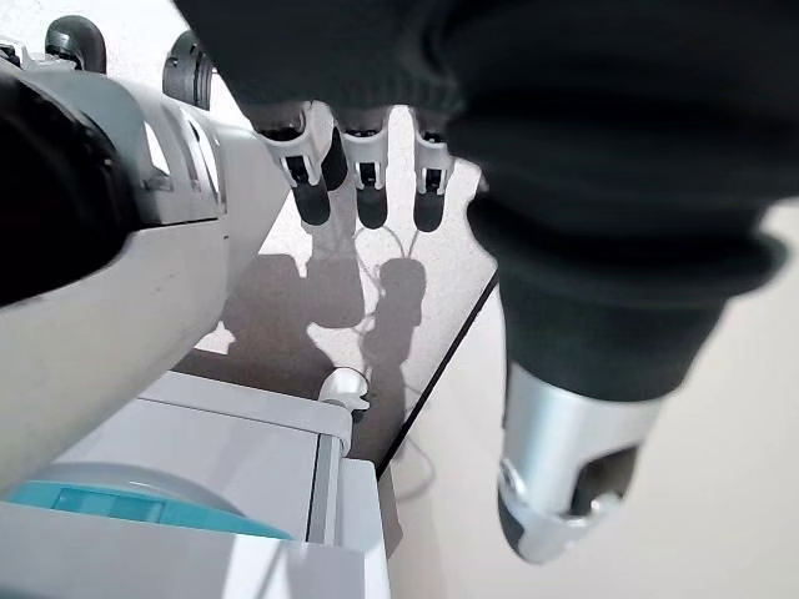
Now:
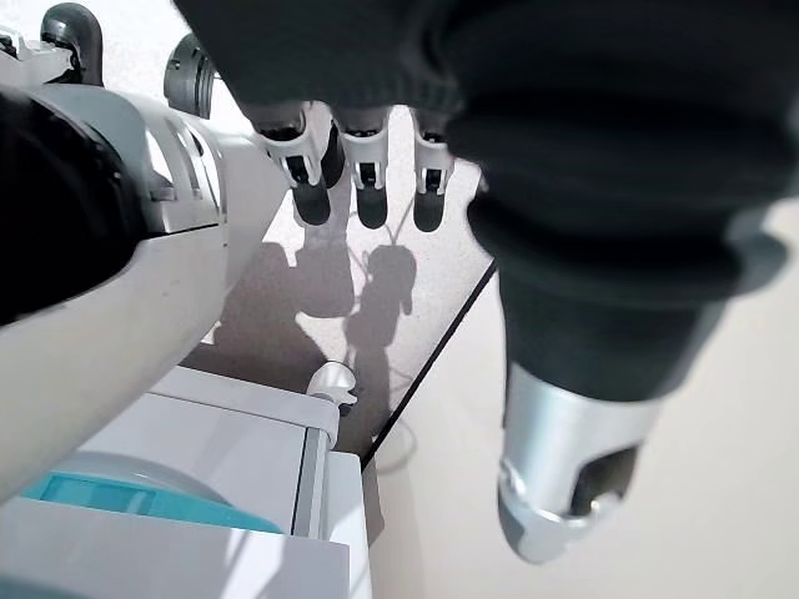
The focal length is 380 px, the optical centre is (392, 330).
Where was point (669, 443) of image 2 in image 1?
[703, 436]
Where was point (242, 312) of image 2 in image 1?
[252, 320]
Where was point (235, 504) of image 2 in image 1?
[249, 515]
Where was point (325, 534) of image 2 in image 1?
[341, 544]
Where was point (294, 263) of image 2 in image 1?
[304, 274]
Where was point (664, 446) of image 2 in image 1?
[698, 439]
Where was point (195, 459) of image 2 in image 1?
[207, 469]
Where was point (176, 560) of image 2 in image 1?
[184, 570]
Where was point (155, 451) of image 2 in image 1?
[166, 461]
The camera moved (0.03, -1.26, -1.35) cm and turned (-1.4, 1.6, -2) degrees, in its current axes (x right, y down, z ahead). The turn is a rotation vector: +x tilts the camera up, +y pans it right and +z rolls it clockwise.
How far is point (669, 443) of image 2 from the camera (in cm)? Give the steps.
Match in image 1: (703, 436)
Lens distortion: small
With the camera's turn undone = (703, 436) rotated by (1.4, -1.6, 2) degrees = (680, 434)
Shift in x = 680 - 669 = 11 px
Pixels from centre = 680 - 392 = 288 px
Depth = (focal length × move right - pixels from centre × move ahead) / shift = (380 × 0.03 - 288 × (-1.35)) / 11 = (11.4 - (-388.8)) / 11 = 400.2 / 11 = 36.4 cm
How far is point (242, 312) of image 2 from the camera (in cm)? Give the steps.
Match in image 1: (252, 320)
Lens distortion: small
With the camera's turn undone = (252, 320) rotated by (1.4, -1.6, 2) degrees = (240, 305)
Shift in y = 305 - 312 = -7 px, too small to triangulate
Depth ≈ 77.2 cm
